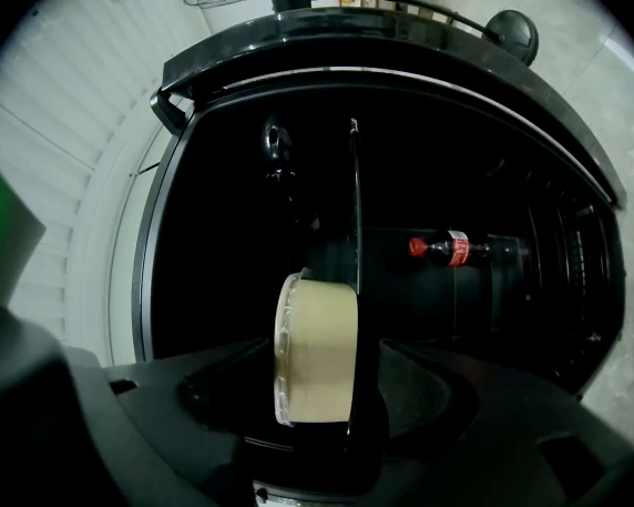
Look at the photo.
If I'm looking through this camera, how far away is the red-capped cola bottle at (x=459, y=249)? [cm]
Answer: 21.7 centimetres
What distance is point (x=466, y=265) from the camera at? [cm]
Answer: 22.9 centimetres
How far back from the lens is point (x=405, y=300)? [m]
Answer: 0.332 metres
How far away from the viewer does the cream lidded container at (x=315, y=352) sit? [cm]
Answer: 8.6 centimetres
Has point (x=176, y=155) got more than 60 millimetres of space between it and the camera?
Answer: Yes
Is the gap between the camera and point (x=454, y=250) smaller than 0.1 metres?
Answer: No
